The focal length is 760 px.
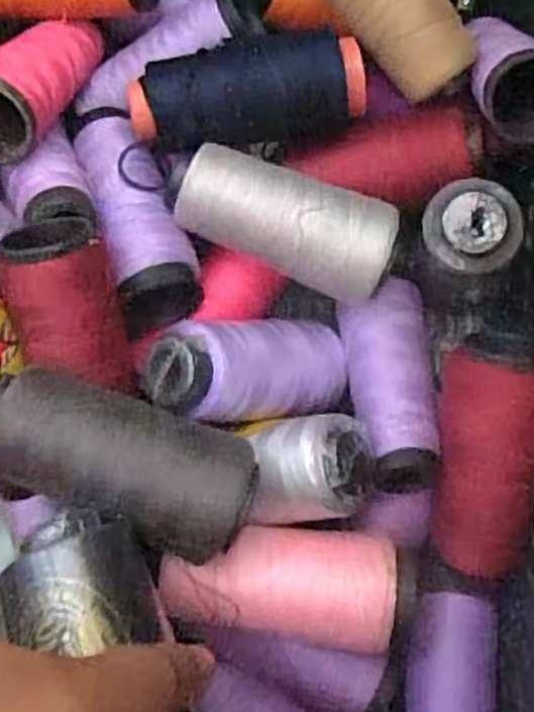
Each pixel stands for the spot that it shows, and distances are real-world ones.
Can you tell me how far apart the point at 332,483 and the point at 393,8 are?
226 mm

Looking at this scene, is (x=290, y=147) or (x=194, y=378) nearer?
(x=194, y=378)

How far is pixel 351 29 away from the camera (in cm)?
37.2

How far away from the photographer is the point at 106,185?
374 millimetres

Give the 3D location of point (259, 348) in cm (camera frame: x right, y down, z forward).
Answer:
(-0.3, -0.4, 35.7)

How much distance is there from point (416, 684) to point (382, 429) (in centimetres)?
12.0

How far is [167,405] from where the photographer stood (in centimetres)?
33.0

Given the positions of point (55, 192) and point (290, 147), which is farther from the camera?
point (290, 147)

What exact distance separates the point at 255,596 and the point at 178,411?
0.088 m

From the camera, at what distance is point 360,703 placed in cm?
36.5

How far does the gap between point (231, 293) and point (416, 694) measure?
212mm

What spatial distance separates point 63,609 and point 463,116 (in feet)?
0.949

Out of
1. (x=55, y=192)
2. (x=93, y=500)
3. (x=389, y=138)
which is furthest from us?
(x=389, y=138)

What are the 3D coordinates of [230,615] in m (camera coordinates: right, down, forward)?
(-0.015, 0.112, 0.348)

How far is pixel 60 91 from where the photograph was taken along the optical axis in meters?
0.368

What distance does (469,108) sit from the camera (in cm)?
37.8

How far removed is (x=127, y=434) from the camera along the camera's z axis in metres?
0.326

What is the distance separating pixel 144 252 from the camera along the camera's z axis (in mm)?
359

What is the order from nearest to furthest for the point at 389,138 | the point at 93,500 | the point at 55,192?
the point at 93,500, the point at 55,192, the point at 389,138

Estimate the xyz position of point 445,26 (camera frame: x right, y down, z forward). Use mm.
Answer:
(88, -162, 358)

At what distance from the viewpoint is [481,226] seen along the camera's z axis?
0.331 m

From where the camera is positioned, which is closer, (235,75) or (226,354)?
(226,354)
